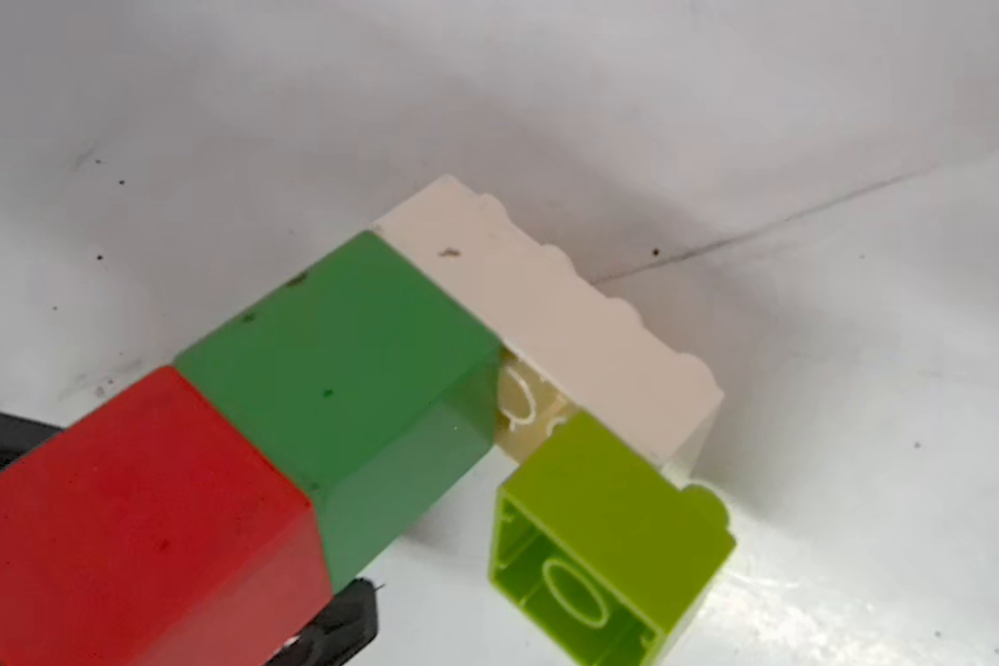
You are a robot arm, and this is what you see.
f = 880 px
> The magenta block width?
I can't answer that: there isn't a magenta block in the photo.
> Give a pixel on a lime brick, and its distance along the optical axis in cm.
(612, 548), 12.6 centimetres
